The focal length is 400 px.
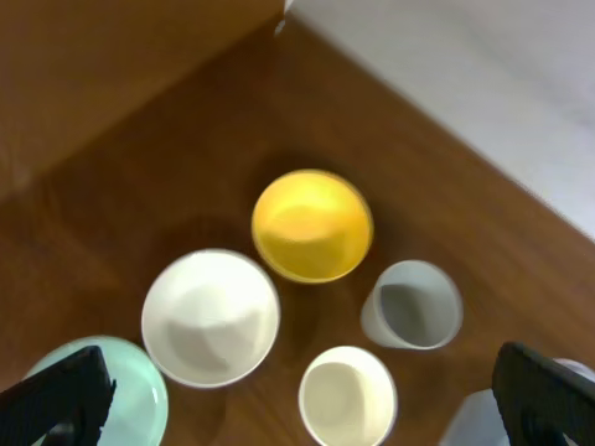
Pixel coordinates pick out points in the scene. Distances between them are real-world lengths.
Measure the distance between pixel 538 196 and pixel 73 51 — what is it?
0.551 meters

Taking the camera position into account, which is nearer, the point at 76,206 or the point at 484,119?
the point at 76,206

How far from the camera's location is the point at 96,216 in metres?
0.431

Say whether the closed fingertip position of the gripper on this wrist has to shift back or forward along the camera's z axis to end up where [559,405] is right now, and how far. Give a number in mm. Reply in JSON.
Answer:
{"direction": "back", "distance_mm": 24}

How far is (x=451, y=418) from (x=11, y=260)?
463mm

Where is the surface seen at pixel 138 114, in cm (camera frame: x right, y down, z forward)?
(-19.1, -13.0, 48.8)

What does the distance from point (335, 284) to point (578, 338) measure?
0.282 metres

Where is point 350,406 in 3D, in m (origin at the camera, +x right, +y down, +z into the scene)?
(0.044, 0.155, 0.336)

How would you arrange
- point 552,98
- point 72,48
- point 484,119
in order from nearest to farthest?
point 72,48
point 552,98
point 484,119

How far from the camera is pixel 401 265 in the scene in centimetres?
35.9

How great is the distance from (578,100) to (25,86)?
53.5 cm

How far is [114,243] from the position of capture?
1.384 ft

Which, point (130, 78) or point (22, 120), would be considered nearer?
point (22, 120)

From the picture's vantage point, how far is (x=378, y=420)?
0.317m

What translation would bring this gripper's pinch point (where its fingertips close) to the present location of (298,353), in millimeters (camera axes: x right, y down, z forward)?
(0, 96, 304)

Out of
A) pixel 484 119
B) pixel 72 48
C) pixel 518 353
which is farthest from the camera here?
pixel 484 119

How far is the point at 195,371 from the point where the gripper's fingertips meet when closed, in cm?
31.2

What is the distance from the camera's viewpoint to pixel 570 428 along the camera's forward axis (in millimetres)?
69

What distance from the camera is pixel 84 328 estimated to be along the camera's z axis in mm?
385

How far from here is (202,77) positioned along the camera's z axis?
52.1cm

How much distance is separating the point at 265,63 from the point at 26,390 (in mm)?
531

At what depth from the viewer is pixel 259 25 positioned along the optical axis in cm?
56.3

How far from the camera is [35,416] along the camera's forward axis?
0.231 feet

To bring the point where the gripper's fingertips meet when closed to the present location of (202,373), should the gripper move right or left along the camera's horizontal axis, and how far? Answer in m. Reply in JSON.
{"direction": "left", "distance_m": 0.089}

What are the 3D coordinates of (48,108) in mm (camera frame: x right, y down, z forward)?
(-245, -113, 399)

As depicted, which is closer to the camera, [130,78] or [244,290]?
[244,290]

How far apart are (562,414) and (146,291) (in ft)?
1.282
